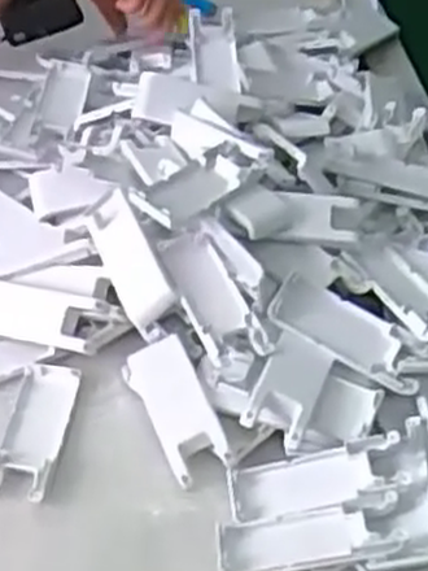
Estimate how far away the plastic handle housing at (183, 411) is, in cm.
63.2
